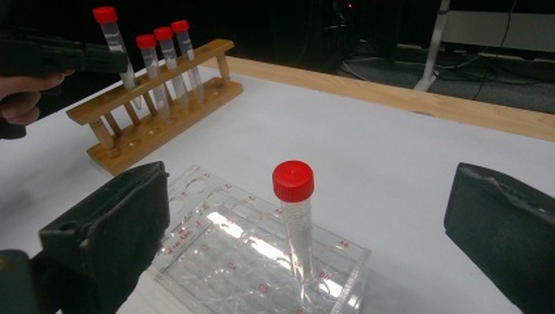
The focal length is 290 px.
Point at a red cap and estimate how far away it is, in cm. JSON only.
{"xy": [293, 175], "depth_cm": 14.1}
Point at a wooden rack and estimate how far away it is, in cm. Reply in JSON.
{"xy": [126, 144], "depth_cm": 37.9}
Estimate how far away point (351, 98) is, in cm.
43.0
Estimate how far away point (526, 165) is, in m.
0.293
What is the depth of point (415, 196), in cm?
27.9
